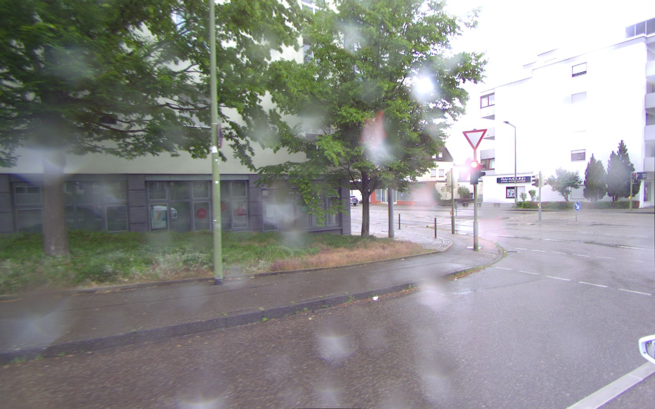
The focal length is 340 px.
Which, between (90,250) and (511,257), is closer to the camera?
(90,250)

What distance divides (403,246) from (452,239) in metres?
5.30

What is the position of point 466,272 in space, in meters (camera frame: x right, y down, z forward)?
(3.20, 1.49, 7.89)

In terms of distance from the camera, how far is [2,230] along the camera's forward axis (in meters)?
8.86

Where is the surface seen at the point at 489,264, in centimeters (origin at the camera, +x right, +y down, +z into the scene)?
(439, 152, 929)

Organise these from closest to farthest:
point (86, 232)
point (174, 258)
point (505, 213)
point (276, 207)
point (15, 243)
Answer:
point (174, 258), point (15, 243), point (86, 232), point (276, 207), point (505, 213)

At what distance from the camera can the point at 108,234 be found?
9035 mm

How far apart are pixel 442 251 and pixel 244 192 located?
7.27m

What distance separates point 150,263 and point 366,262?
4.67 meters

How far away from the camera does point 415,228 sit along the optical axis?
63.8ft

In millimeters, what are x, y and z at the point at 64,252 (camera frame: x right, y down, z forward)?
(-4786, 784, 6066)

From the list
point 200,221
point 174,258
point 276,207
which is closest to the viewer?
point 174,258

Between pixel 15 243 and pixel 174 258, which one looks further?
pixel 15 243

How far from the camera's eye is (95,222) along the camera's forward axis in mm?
10268

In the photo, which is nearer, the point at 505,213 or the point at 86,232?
the point at 86,232

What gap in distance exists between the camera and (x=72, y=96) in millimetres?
6061

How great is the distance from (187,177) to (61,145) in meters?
5.35

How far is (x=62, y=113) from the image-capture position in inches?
206

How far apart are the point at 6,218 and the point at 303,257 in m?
8.15

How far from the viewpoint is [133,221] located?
10.5m

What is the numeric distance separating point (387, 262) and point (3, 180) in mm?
10338

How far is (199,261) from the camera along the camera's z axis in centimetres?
656

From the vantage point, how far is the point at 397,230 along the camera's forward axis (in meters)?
18.4
